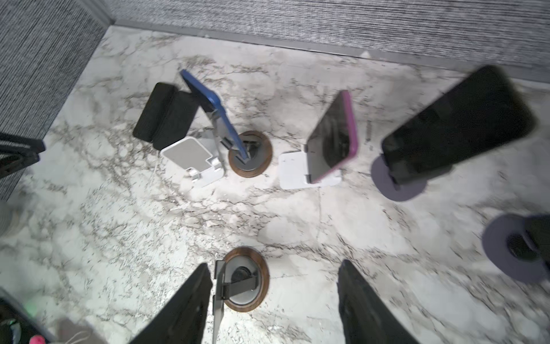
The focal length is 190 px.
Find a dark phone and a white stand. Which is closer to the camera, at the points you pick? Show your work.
Dark phone: pixel (480, 116), depth ≈ 18.2 cm
White stand: pixel (193, 153), depth ≈ 34.6 cm
Depths: 18.2 < 34.6
Closer: dark phone
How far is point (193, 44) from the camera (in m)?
0.516
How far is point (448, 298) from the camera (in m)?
0.275
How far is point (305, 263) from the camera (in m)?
0.325
